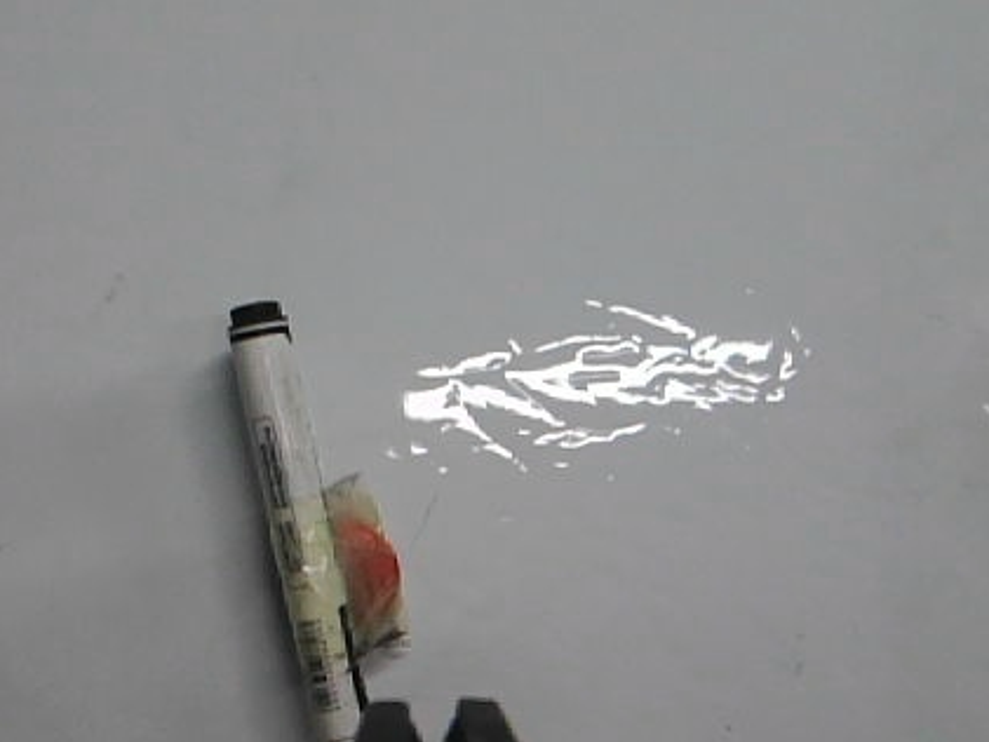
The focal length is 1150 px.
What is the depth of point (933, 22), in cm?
31.5
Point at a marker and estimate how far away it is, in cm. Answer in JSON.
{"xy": [280, 437], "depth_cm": 28.1}
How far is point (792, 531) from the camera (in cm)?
32.2
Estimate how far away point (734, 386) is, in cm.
31.7
